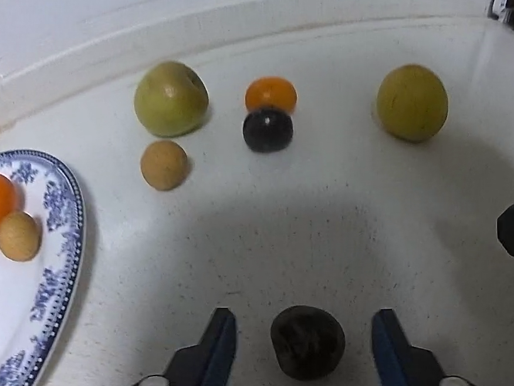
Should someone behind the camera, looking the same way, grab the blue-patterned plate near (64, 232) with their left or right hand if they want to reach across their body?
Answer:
right
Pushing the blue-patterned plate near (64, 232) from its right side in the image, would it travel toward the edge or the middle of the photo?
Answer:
the edge
